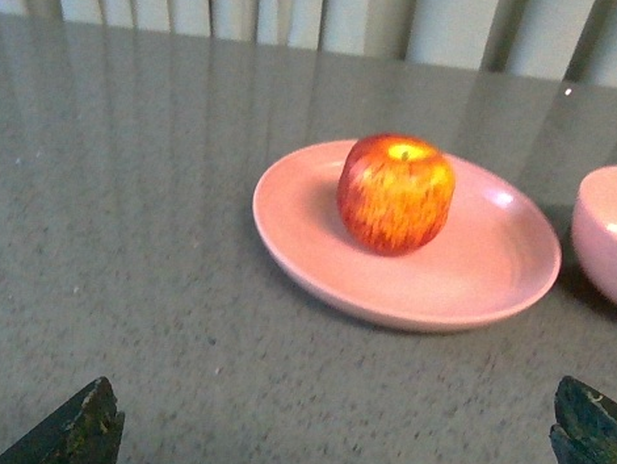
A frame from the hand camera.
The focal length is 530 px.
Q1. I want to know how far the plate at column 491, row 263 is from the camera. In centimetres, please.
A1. Somewhere near 33.6 centimetres.

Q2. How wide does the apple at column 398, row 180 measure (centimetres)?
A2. Maybe 6.7 centimetres.

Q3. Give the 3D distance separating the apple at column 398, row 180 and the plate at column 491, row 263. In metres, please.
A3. I get 0.093 metres.

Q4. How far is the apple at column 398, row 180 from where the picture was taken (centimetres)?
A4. The camera is 29.5 centimetres from the apple at column 398, row 180.

